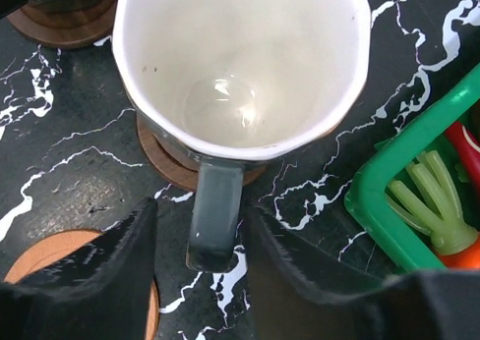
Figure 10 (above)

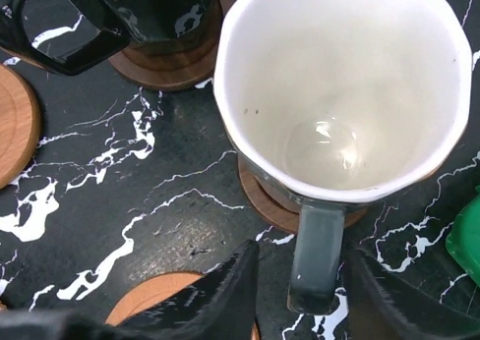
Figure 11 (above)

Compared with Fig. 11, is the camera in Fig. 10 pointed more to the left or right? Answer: right
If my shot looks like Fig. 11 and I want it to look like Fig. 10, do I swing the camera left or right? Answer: right
